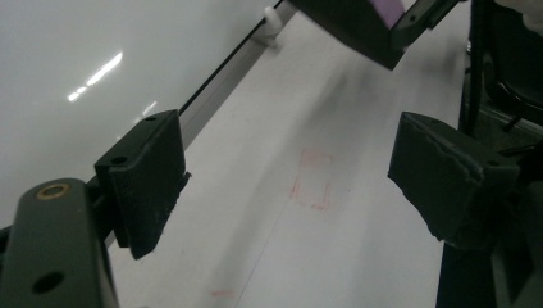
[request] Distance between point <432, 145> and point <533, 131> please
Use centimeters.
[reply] roughly 158.1 cm
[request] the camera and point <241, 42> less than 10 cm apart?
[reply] no
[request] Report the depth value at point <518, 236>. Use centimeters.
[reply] roughly 6.1 cm
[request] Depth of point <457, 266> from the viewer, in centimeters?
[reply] roughly 18.2 cm
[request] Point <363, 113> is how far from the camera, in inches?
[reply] roughly 9.5 in
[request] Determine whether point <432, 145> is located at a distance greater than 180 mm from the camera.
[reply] no
